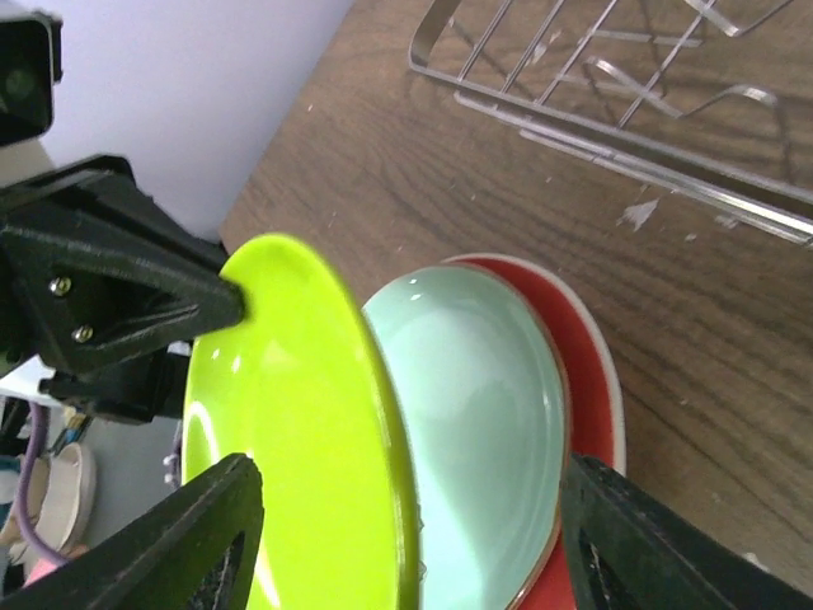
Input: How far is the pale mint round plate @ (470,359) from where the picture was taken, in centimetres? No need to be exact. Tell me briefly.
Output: Estimated at 27 cm.
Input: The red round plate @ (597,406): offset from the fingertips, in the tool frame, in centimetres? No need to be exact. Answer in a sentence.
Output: Move 7 cm right, 5 cm down and 9 cm forward.
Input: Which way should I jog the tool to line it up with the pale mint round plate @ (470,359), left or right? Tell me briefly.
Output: Right.
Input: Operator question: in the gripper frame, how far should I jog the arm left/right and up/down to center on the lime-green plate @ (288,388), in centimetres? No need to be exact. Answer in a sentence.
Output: Shift 4 cm left and 3 cm down.
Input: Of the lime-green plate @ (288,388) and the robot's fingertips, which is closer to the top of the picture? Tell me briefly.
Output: The lime-green plate @ (288,388) is closer to the top edge than the robot's fingertips.
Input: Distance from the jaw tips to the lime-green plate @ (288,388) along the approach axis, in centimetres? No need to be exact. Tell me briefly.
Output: Close to 7 cm.
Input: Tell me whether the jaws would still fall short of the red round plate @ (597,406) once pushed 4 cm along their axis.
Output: yes
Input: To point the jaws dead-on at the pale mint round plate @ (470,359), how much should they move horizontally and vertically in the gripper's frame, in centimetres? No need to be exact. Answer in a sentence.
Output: Go 3 cm right and 7 cm down.
